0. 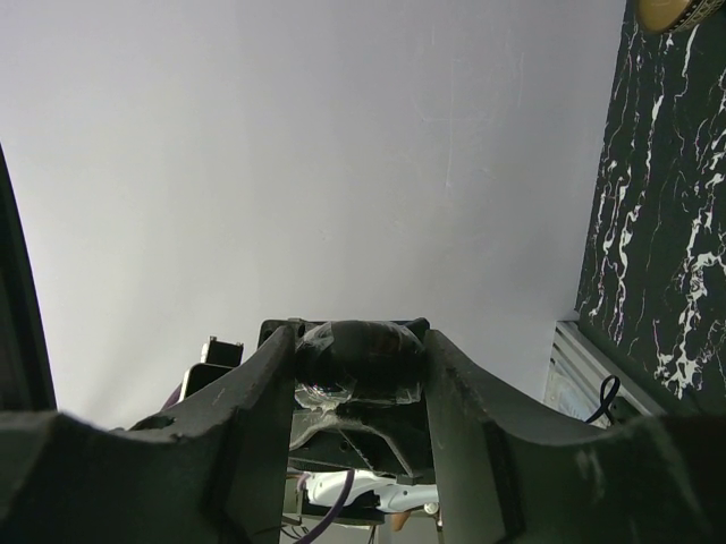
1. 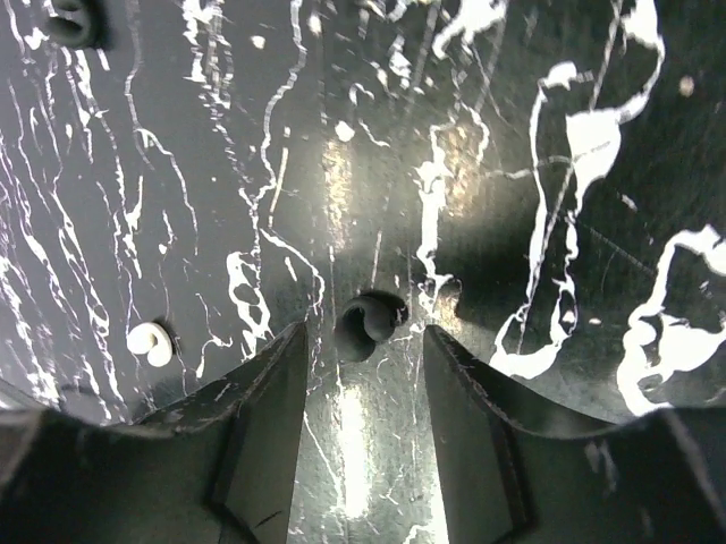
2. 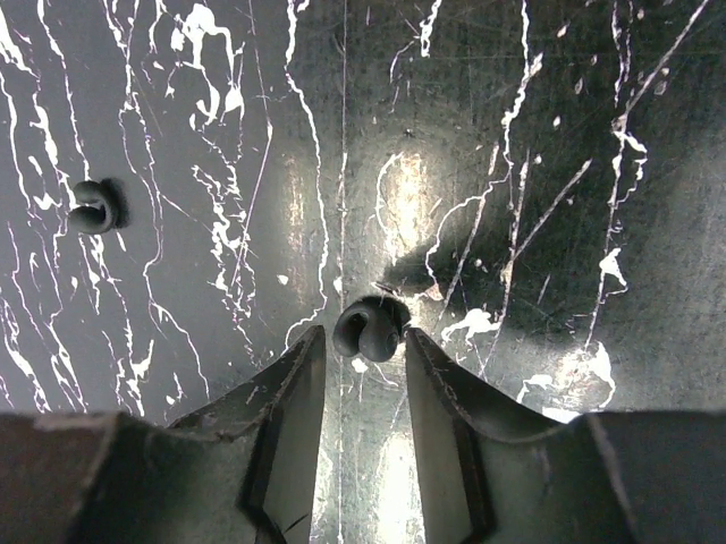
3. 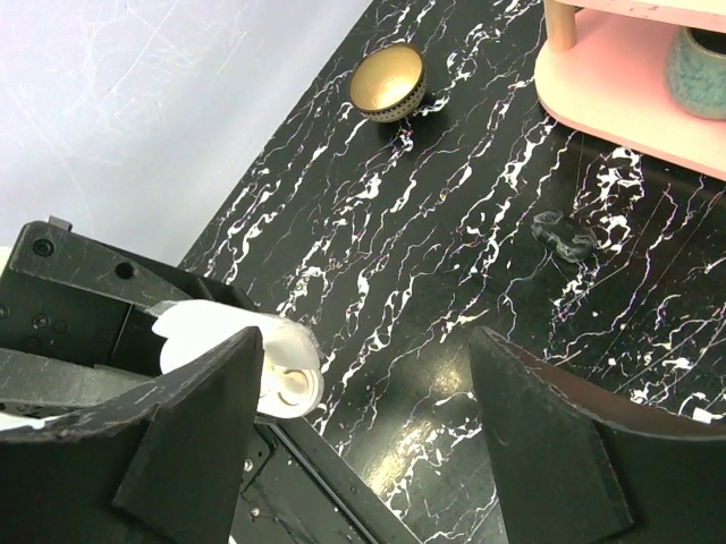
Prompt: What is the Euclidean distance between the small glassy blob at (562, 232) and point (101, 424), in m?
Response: ~0.463 m

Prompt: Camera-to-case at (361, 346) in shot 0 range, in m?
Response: About 0.128 m.

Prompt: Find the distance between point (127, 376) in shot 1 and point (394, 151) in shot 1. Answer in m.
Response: 0.270 m or so.

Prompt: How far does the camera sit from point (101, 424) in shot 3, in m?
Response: Estimated at 0.070 m.

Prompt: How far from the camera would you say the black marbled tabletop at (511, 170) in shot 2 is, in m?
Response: I'd say 0.137 m.

